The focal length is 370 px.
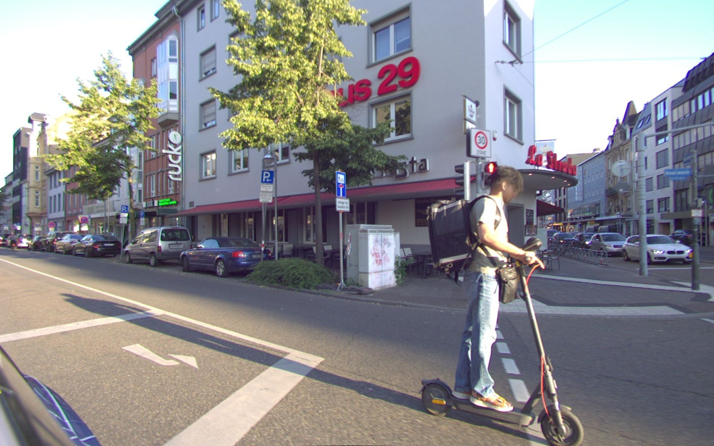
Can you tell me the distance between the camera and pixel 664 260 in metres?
17.4

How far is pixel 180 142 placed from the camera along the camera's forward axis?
24.4 metres

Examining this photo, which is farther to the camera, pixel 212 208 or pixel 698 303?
pixel 212 208

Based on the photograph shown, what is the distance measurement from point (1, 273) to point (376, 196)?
1477cm

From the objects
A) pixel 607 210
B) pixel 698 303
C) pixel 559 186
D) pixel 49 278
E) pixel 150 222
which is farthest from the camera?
pixel 607 210

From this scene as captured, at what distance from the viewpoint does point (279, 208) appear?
584 inches

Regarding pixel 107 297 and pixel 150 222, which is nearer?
pixel 107 297

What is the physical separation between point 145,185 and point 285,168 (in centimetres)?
1676

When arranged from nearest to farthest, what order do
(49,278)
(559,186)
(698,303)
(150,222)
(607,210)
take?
(698,303), (49,278), (559,186), (150,222), (607,210)

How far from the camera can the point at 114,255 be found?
23.1m

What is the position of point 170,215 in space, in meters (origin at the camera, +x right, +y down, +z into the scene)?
(-11.91, -0.40, 24.47)

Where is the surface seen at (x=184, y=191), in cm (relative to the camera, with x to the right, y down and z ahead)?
(-1101, -195, 2447)

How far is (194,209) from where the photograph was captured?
2350 cm

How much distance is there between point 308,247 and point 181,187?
12893 millimetres

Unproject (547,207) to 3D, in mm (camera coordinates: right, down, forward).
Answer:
(9951, -710, 18847)

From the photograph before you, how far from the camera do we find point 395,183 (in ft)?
44.4

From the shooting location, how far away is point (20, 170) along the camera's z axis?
64.0 meters

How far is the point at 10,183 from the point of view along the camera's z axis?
7607cm

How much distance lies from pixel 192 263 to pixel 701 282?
56.0 ft

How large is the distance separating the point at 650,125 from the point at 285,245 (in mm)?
59589

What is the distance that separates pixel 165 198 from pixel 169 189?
0.66 m

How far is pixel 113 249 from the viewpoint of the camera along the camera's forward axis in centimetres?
2318

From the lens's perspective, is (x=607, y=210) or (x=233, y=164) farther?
(x=607, y=210)
